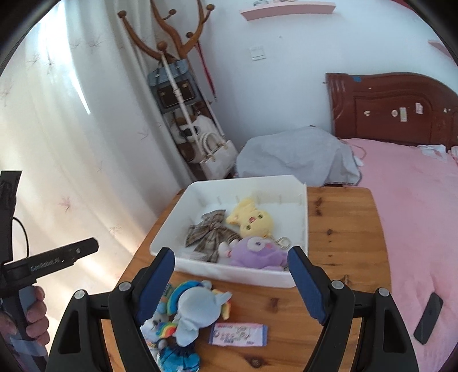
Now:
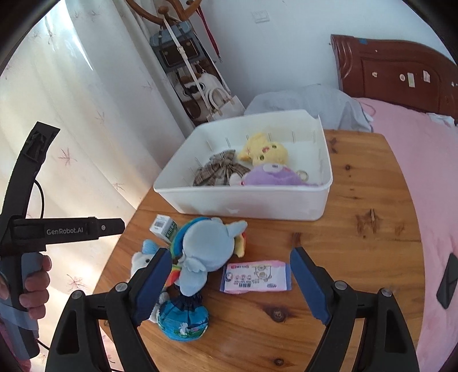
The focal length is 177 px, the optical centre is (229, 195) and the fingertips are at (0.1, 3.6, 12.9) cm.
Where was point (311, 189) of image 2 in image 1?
[286, 273]
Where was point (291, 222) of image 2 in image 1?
[270, 288]
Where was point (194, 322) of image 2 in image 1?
[188, 366]
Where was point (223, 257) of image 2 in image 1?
[212, 318]
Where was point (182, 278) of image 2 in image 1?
[178, 333]
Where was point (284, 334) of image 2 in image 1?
out of view
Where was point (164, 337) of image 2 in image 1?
out of view
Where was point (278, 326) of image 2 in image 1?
[255, 369]
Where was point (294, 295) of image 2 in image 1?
[269, 348]
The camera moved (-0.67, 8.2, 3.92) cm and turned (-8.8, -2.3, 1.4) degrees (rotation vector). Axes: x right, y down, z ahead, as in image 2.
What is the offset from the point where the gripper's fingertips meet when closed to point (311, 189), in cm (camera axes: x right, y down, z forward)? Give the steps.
Match in image 1: (286, 273)
Lens distortion: too large to triangulate
Depth ≈ 20.0 cm
Right of the camera ≈ 10.0 cm
Down from the camera ≈ -0.8 cm
Offset = (right, down, depth) - fingertips = (10.0, -0.8, 20.0) - (0.1, 3.6, 12.9) = (9.9, -4.4, 7.1) cm
Is that point where the fingertips would close? no
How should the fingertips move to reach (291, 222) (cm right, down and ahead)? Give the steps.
Match in image 1: (270, 288)
Lens distortion: too large to triangulate
Depth ≈ 27.5 cm
Right of the camera ≈ 10.1 cm
Down from the camera ≈ 4.4 cm
Offset = (right, down, depth) - fingertips = (10.1, 4.4, 27.5) - (0.1, 3.6, 12.9) = (10.0, 0.8, 14.6) cm
Is that point where the fingertips would close? no
